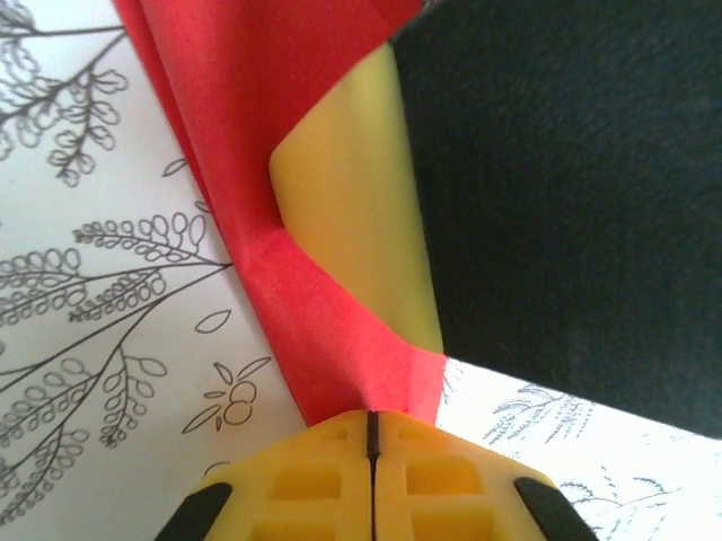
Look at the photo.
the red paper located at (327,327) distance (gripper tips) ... 26 mm
